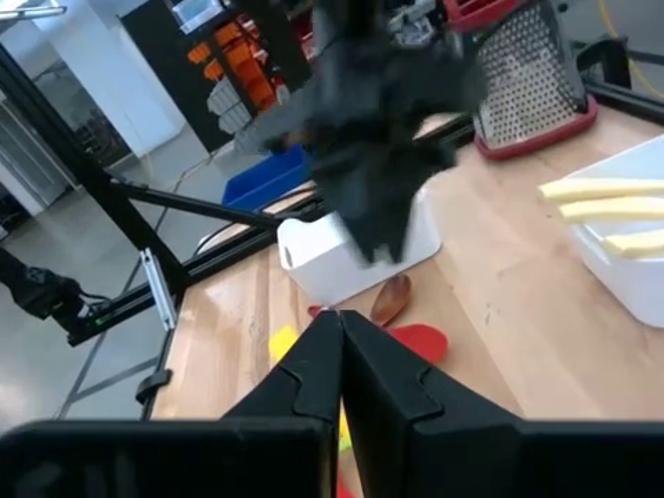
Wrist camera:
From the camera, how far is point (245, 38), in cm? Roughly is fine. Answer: It's roughly 223 cm from the lens.
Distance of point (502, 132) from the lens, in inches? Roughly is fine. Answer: 25 in from the camera.
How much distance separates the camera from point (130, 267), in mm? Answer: It's roughly 3319 mm from the lens.
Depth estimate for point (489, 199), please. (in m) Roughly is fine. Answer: Somewhere near 0.60 m.
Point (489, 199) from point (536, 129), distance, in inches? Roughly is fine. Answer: About 5 in apart.
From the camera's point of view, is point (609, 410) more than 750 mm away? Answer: No
